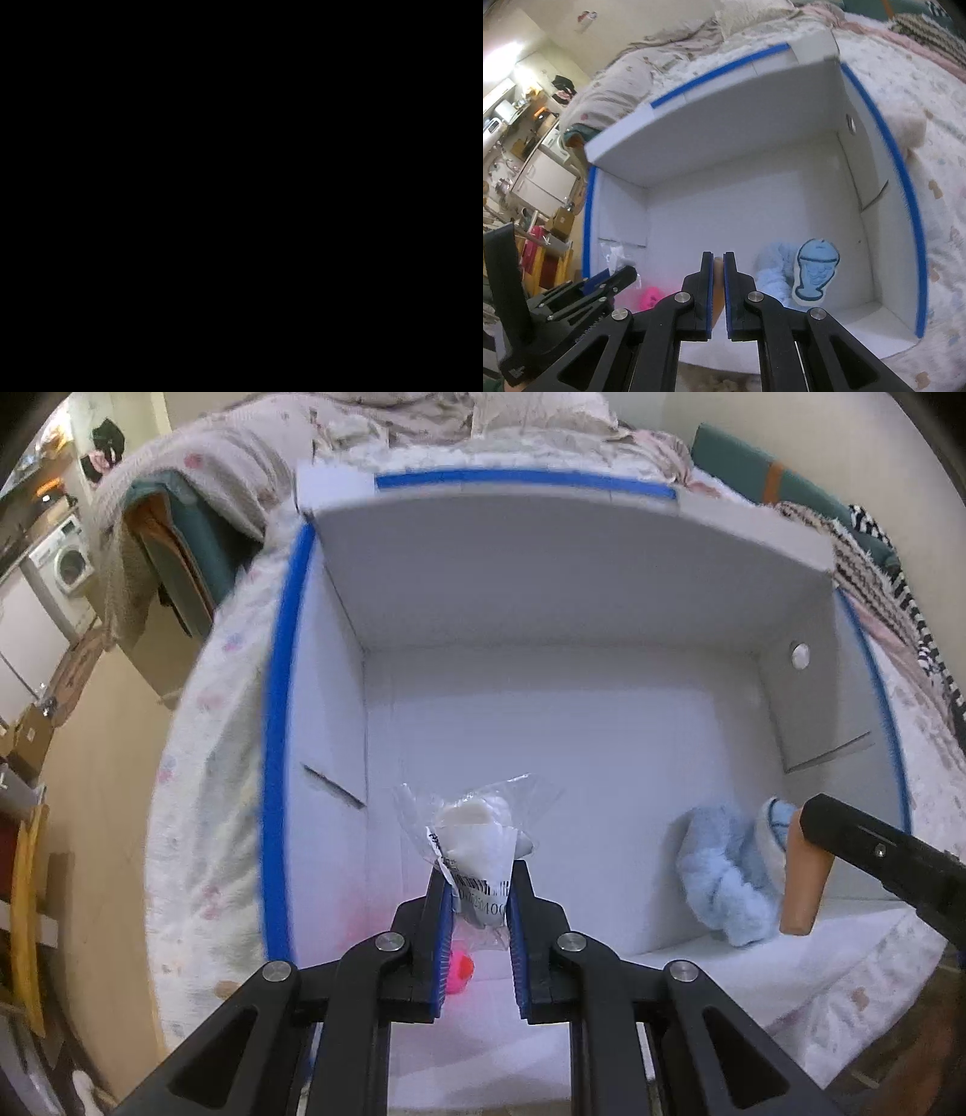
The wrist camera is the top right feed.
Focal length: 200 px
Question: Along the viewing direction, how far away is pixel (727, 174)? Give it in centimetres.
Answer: Looks like 28.3 cm.

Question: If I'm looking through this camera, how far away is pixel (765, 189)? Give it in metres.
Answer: It's 0.252 m away.

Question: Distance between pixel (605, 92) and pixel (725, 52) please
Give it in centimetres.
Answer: Roughly 54.3 cm in a straight line.

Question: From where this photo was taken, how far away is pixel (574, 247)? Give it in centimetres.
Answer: Maybe 144.2 cm.

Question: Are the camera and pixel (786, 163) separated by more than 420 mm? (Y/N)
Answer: N

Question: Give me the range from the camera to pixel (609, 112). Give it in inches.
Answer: Close to 20.1 in.

